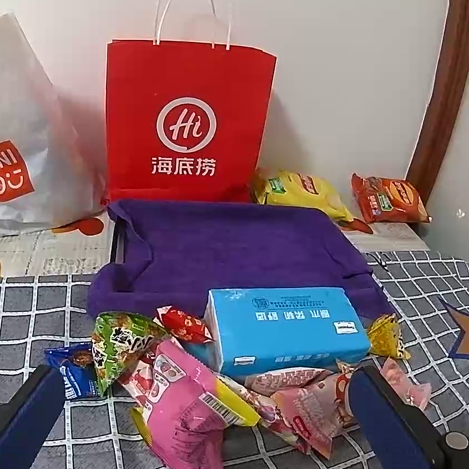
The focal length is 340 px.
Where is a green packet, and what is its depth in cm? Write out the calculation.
Position in the image: (122, 337)
Edge pixels: (95, 322), (134, 364)
Span in the image = √((134 − 95)² + (364 − 322)²) = 57 px
Real span ≈ 5.2 cm
Depth = focal length × real span ÷ span in the image = 340 × 5.2 ÷ 57 = 31.0 cm
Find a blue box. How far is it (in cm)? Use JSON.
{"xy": [261, 329], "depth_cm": 30.9}
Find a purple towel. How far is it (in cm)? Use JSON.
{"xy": [184, 249], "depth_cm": 47.9}
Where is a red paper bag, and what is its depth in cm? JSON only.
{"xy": [187, 109], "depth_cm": 43.8}
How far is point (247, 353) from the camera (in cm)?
29.2
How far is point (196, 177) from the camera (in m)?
0.511
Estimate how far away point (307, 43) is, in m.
0.509
